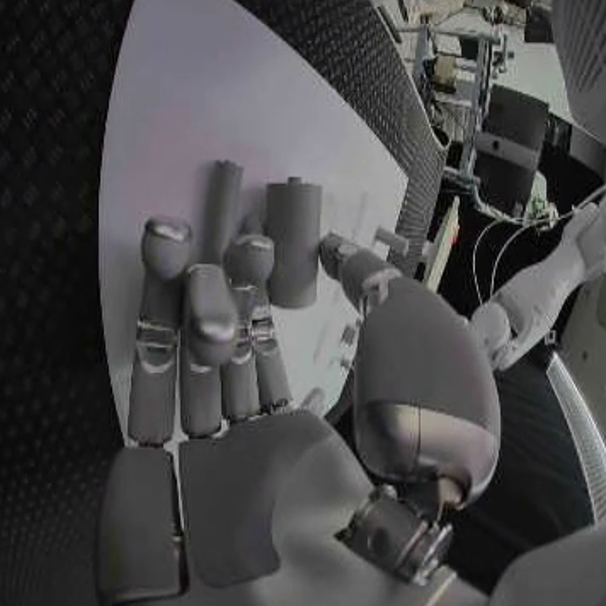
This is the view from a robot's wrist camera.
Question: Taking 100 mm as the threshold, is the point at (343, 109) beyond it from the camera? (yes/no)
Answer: yes

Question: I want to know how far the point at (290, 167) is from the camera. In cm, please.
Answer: 14.1 cm

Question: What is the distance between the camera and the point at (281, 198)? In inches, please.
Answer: 4.7 in

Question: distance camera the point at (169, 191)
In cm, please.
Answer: 9.1 cm

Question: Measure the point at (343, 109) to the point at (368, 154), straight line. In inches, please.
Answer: 2.4 in

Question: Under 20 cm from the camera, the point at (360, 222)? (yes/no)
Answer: no

